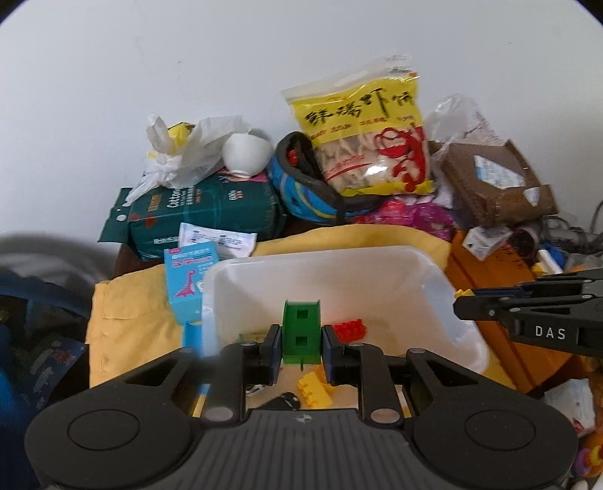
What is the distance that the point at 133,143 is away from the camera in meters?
0.48

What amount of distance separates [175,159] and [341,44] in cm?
38.6

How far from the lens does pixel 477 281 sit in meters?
0.44

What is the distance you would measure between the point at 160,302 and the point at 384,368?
38.5 cm

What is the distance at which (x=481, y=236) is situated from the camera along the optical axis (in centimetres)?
40.7

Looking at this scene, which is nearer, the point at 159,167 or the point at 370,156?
the point at 159,167

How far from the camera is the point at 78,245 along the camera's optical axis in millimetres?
606

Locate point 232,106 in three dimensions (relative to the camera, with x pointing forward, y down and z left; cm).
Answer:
(48.7, -32.5, 13.8)

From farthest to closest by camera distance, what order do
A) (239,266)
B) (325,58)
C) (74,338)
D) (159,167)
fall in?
(74,338)
(325,58)
(159,167)
(239,266)

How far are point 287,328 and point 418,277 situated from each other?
0.27 meters

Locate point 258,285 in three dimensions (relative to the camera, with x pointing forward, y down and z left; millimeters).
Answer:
(323, 21, 49)

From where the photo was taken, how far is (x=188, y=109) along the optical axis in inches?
18.37

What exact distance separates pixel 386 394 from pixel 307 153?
0.52 m

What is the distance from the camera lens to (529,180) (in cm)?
45.5

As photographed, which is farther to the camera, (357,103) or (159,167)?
(357,103)

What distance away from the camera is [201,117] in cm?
48.8

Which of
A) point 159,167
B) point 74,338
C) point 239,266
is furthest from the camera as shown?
point 74,338

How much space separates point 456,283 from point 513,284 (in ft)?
0.41

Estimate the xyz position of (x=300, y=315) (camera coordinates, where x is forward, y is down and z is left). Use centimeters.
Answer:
(14.9, 2.6, 0.0)

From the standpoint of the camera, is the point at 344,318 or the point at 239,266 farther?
the point at 344,318

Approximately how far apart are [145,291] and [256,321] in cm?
18.4

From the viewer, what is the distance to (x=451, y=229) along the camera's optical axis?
1.651ft

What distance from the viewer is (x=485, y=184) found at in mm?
431
